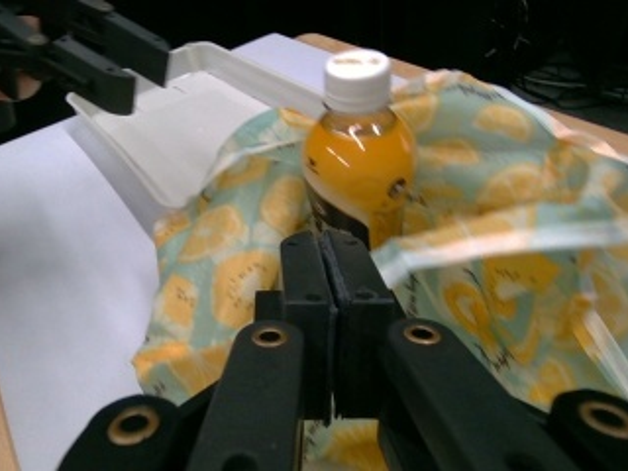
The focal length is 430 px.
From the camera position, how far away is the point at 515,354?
0.665 ft

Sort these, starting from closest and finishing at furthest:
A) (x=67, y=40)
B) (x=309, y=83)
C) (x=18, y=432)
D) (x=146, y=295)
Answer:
(x=67, y=40), (x=18, y=432), (x=146, y=295), (x=309, y=83)

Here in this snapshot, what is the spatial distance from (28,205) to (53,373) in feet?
0.711

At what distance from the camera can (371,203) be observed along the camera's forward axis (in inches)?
8.27

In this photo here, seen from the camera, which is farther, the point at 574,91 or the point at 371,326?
the point at 574,91

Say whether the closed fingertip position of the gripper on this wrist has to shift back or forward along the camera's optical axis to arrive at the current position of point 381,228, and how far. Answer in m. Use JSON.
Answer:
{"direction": "forward", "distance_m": 0.110}

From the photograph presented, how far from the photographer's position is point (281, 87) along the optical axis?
1.604 feet

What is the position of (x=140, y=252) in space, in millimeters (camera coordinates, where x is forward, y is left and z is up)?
(355, 149, -14)

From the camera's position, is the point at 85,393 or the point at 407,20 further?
the point at 407,20

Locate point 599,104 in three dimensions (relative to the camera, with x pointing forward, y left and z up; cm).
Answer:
(166.1, -105.8, 48.6)

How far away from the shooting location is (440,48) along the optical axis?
5.447ft

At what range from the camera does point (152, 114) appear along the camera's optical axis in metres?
0.520

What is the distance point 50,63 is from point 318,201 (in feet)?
0.480

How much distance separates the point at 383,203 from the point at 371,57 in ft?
0.220

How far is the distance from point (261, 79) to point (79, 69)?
33.9 centimetres

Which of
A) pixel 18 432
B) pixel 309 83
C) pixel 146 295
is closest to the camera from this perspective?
pixel 18 432

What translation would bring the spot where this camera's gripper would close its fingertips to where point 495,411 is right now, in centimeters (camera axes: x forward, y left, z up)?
(-6.0, -2.1, -1.4)

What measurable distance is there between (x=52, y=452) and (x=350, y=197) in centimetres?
23.4

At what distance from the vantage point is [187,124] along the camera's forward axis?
497 millimetres

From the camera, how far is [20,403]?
0.268 m

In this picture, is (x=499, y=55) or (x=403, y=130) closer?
(x=403, y=130)

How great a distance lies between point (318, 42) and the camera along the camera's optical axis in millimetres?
660

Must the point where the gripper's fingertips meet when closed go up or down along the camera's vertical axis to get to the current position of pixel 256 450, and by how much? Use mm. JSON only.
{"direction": "down", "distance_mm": 17}

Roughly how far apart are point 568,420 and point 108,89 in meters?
0.215

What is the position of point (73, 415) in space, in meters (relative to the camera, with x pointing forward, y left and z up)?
(0.259, 0.153, -0.115)

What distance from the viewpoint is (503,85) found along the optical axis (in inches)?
70.27

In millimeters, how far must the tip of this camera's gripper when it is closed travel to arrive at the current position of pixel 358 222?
108
